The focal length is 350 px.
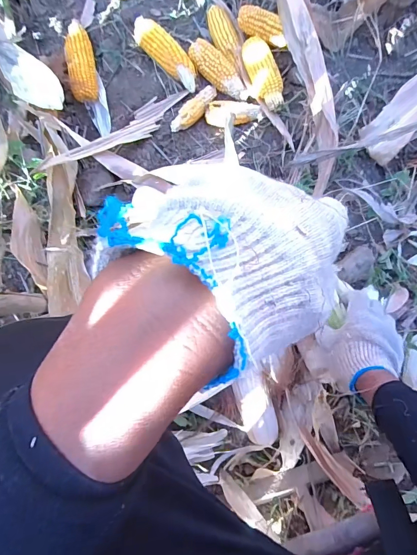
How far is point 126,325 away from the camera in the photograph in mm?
114

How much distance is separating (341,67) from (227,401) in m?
0.658

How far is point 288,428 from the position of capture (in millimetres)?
577

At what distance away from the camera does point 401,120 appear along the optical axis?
603 mm

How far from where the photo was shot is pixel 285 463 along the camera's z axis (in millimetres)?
584

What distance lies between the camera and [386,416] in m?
0.363

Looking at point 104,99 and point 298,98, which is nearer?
point 298,98

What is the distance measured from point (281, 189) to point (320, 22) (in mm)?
656

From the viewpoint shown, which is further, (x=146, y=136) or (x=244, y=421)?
(x=146, y=136)

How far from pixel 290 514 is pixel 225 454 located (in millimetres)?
136

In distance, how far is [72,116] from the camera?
2.350 feet

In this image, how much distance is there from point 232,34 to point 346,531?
798 mm

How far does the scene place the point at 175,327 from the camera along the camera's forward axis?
11.3cm

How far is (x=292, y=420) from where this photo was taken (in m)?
0.568

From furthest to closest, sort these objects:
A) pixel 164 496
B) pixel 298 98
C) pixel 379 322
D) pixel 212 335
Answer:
pixel 298 98 → pixel 379 322 → pixel 164 496 → pixel 212 335

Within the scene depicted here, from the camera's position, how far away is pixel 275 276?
0.133 meters

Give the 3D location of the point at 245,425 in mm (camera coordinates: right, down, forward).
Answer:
(58, 235, 561)

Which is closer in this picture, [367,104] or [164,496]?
[164,496]

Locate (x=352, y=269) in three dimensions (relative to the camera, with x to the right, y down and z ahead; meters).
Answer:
(0.234, -0.014, 0.575)

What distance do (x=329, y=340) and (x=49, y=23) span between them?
0.861 m

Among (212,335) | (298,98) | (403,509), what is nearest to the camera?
(212,335)

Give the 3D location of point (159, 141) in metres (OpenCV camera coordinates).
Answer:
(-0.091, -0.252, 0.655)

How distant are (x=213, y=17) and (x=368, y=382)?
68.4 centimetres
